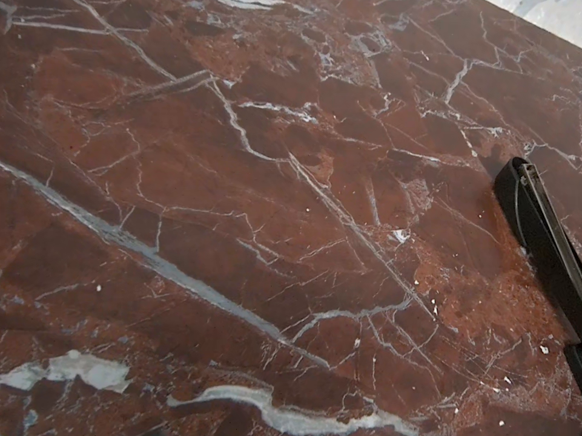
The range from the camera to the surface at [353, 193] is 28 cm.
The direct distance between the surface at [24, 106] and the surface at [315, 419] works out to 22 cm.
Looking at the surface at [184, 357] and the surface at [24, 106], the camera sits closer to the surface at [184, 357].
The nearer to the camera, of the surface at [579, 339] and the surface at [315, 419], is the surface at [315, 419].
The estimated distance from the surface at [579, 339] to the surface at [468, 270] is 10 cm.
